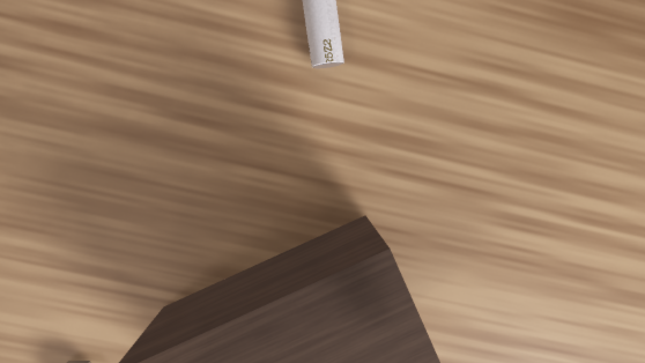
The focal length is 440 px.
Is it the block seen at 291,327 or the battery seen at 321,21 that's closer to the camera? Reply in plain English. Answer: It looks like the block is nearer.
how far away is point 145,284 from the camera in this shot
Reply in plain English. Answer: 154 millimetres from the camera.
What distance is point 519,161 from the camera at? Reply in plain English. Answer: Somewhere near 154 millimetres.
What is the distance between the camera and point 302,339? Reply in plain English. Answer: 112 millimetres from the camera.
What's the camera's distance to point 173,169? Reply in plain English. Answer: The depth is 150 millimetres.
